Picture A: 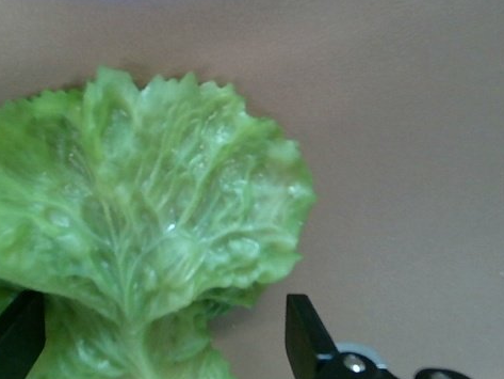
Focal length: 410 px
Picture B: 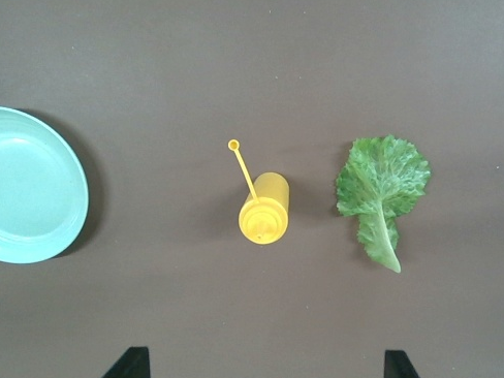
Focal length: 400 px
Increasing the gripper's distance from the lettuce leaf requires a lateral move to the left.
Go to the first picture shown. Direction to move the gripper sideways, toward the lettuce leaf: left.
